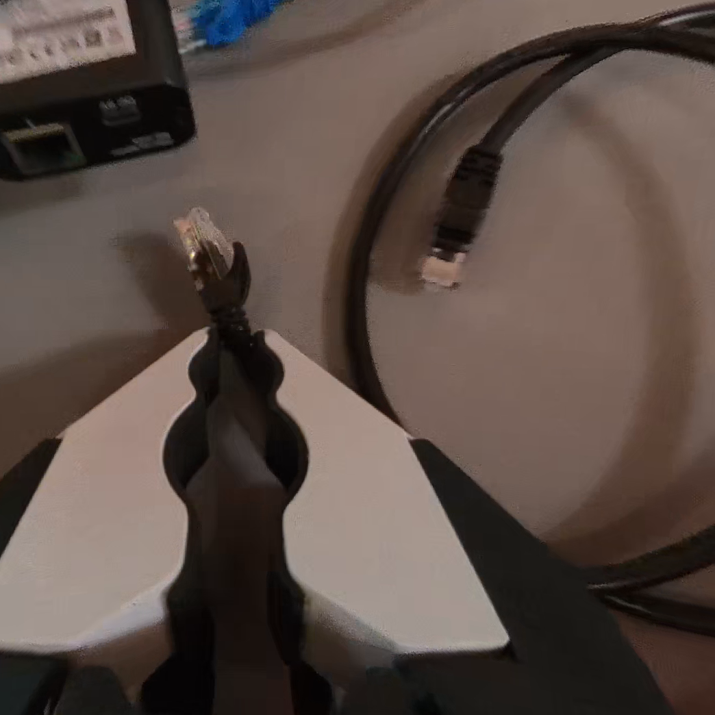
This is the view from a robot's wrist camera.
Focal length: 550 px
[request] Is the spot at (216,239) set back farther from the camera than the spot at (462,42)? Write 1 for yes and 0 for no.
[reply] 0
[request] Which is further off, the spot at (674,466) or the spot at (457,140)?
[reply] spot at (457,140)
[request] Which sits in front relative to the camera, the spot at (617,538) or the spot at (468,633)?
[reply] spot at (468,633)
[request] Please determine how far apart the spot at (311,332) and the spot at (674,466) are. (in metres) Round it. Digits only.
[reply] 0.09
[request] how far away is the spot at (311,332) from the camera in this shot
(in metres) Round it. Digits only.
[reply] 0.16
